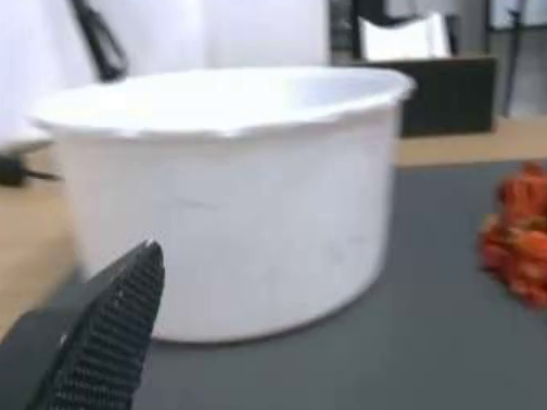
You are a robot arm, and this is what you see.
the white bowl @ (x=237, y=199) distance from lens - 241 millimetres
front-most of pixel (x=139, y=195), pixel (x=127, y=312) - pixel (x=127, y=312)
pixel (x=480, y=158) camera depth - 565 millimetres
